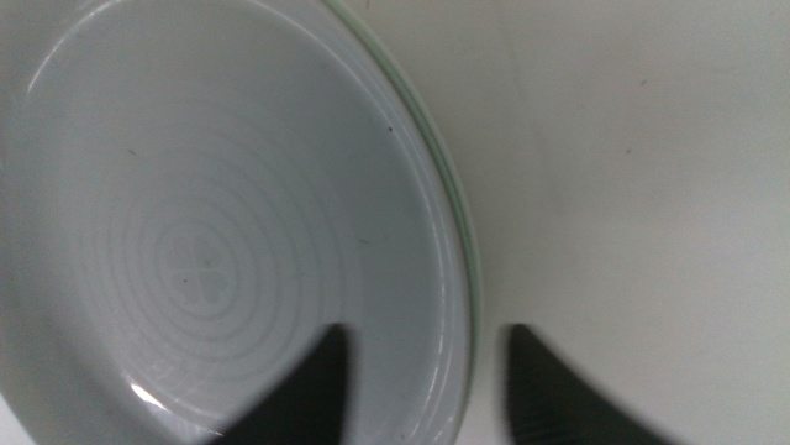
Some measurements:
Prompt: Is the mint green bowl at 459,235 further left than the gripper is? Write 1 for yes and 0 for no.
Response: 0

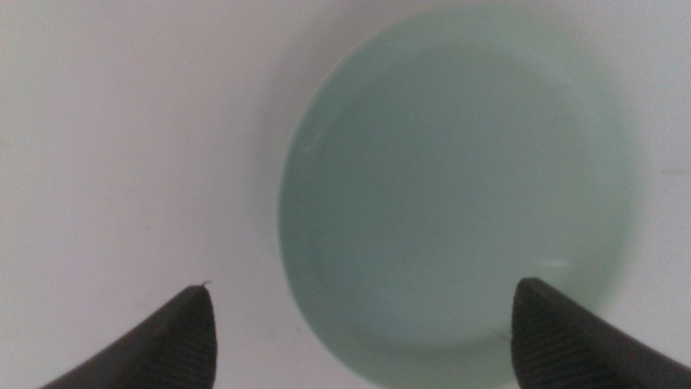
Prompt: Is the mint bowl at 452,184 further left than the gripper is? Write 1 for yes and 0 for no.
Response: 0

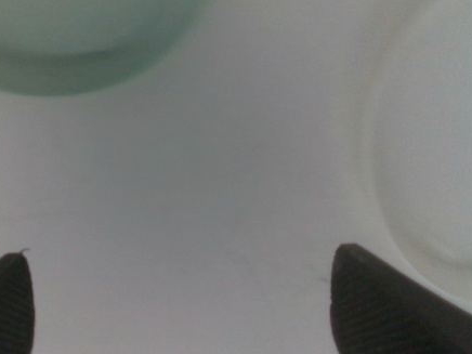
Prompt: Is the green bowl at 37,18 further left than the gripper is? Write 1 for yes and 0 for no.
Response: 1

